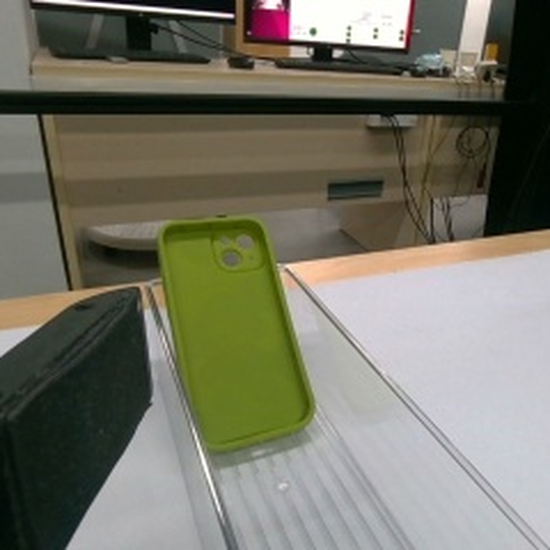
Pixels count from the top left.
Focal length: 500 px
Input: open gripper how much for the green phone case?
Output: 7.3 cm
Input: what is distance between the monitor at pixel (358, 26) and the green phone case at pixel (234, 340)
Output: 170.9 cm
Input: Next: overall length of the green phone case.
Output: 15.0 cm
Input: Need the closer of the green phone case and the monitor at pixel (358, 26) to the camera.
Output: the green phone case
